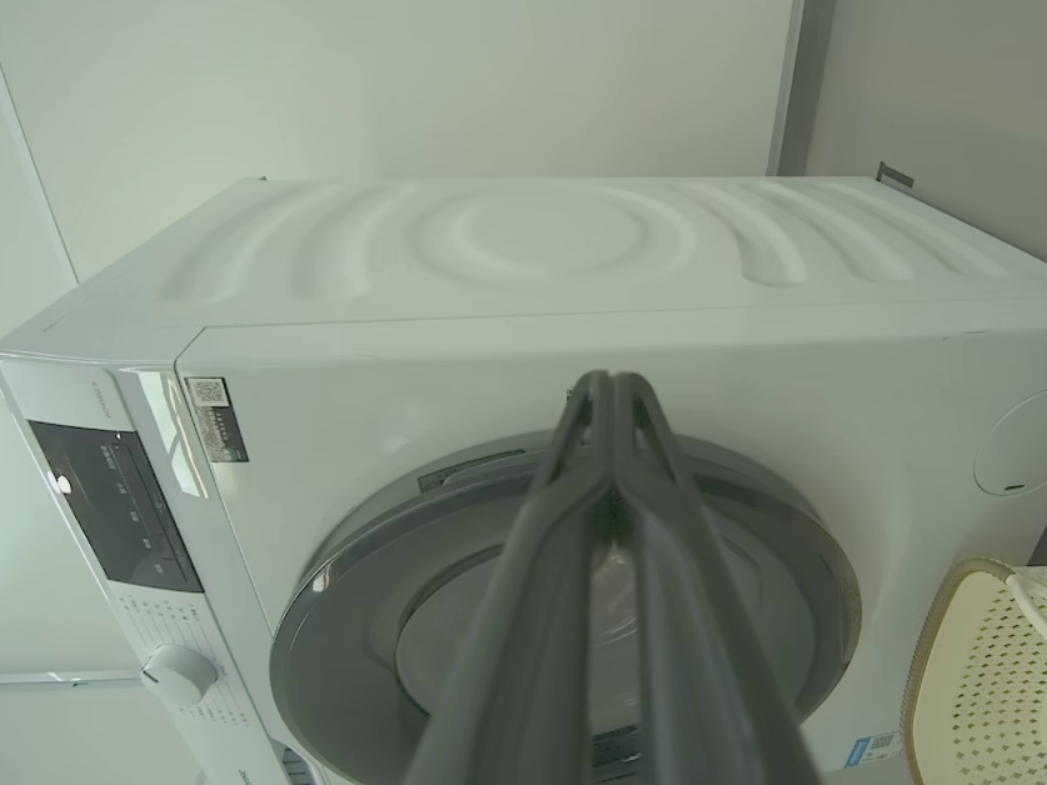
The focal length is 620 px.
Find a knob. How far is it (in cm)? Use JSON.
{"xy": [177, 674], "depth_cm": 45.9}
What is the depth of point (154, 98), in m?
0.826
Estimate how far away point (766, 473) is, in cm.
43.7
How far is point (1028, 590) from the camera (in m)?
0.436
